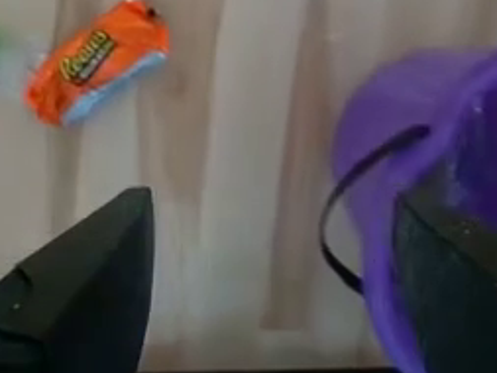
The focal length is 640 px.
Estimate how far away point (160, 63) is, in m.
0.340
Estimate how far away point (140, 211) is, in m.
0.096
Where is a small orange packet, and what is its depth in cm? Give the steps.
Position in the image: (118, 50)
Endpoints: (34, 109), (160, 19)
Span in pixels = sqrt((160 - 34)^2 + (109 - 19)^2) = 155 px
Real span: about 7.8 cm
Depth = focal length * real span / span in pixels = 640 * 7.8 / 155 = 32.2 cm
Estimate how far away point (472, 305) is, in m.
0.078
